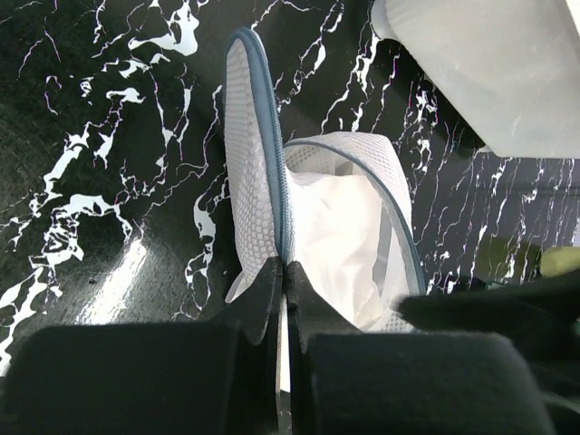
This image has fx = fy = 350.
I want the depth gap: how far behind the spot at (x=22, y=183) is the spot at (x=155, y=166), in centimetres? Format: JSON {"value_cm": 4.4}
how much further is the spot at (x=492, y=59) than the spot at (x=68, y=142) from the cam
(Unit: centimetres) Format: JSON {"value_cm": 11.0}
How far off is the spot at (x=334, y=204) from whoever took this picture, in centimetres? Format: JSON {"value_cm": 27.5}
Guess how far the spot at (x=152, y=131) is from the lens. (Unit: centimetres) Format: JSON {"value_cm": 24.7}
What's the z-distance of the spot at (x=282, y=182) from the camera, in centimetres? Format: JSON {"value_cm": 14.3}
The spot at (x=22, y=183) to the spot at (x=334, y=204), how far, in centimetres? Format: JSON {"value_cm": 20.4}
